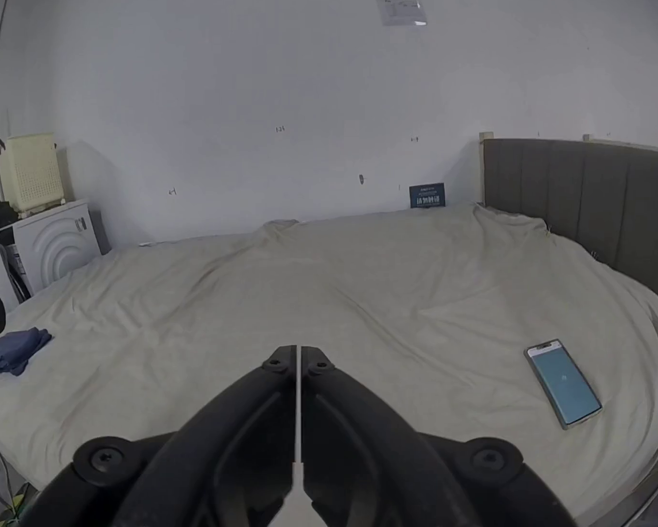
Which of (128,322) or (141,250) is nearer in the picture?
(128,322)

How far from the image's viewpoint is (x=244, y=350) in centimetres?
48.5

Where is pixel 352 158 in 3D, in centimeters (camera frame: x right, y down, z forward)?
(11.3, -47.1, 117.4)

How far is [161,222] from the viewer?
1.32 meters

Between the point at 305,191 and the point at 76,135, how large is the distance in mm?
1583

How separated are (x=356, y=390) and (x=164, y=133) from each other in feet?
5.00

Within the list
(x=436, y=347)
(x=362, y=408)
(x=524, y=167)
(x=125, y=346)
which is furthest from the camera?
(x=524, y=167)

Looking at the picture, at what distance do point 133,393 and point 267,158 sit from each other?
109.4 centimetres

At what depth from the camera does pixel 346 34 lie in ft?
3.06

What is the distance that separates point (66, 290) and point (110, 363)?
67.0 centimetres

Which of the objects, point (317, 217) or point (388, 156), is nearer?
point (388, 156)

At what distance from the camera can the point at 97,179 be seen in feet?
4.01

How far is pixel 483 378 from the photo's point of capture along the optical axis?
0.35 meters

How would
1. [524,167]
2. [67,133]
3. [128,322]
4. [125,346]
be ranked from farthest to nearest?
1. [67,133]
2. [524,167]
3. [128,322]
4. [125,346]

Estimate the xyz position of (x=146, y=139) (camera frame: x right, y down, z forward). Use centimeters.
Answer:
(-97.7, -64.7, 113.6)

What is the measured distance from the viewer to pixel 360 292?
0.62m

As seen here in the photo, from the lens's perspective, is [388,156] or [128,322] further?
[388,156]

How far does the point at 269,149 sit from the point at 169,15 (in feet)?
3.25

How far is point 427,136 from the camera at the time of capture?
112.0 cm

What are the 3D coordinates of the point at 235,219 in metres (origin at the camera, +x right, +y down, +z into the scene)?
(-0.471, -0.216, 1.304)

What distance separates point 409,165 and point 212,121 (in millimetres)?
967

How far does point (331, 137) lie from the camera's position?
3.732ft

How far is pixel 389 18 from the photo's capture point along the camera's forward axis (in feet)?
2.92
